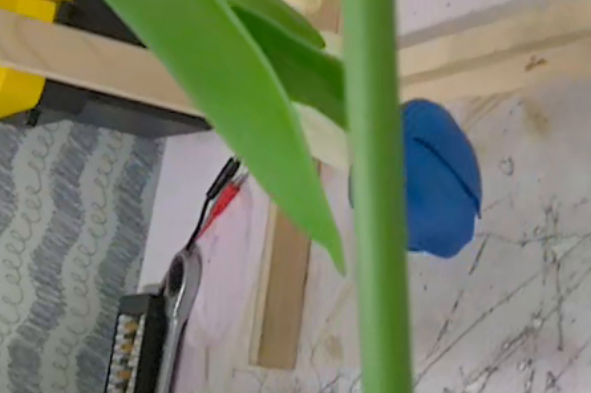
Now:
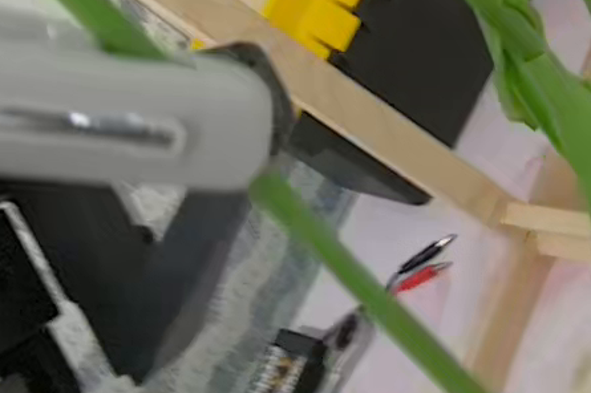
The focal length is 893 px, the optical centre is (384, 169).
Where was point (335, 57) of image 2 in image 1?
[63, 10]
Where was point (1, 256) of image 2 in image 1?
moved
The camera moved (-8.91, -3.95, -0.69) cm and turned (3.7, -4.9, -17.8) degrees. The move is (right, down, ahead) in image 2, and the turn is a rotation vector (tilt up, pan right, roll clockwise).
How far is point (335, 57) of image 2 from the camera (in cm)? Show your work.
Match in image 1: (63, 10)
Lens distortion: small, but non-square pixels can throw off triangulation
Depth ≈ 59.9 cm
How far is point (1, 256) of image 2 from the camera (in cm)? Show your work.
Match in image 1: it moved, so can't triangulate
Depth ≈ 19.0 cm
